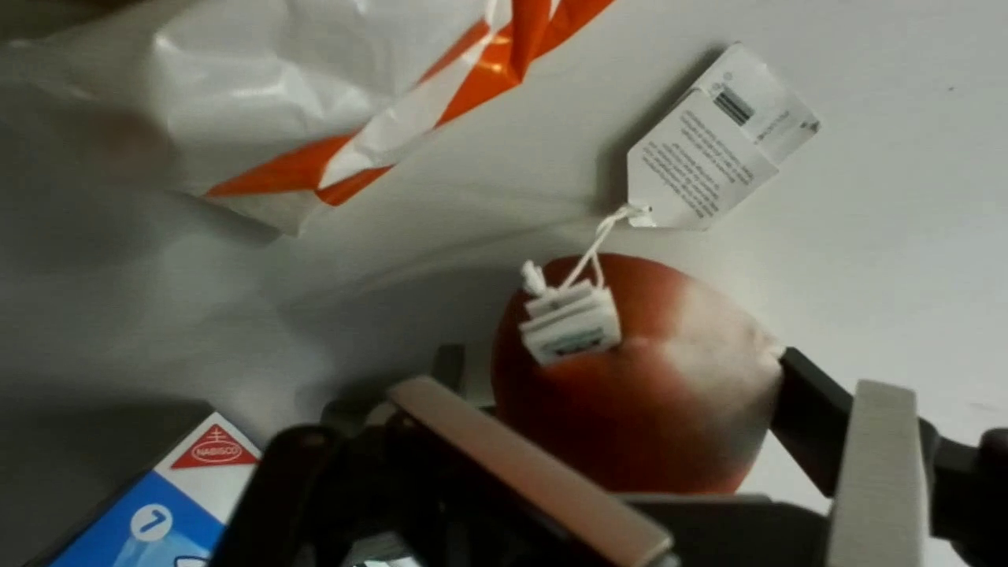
Looking at this image, is the small tag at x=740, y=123 placed to the right or the left of the white plastic bag at x=250, y=103?
right
In the image, is the small tag down or up with respect to the brown soft toy?
up
When the brown soft toy is moved to the white plastic bag at x=250, y=103, is the motion up or down in the image?
up
Would the small tag turn out too wide for fingers spreading to 7 cm?
Nope.
Pretend the robot grabs the brown soft toy and brings it to the white plastic bag at x=250, y=103. Does the gripper carry it left or right in the frame?
left
Toward the brown soft toy: does the white plastic bag at x=250, y=103 go closer to the camera or farther from the camera?
farther
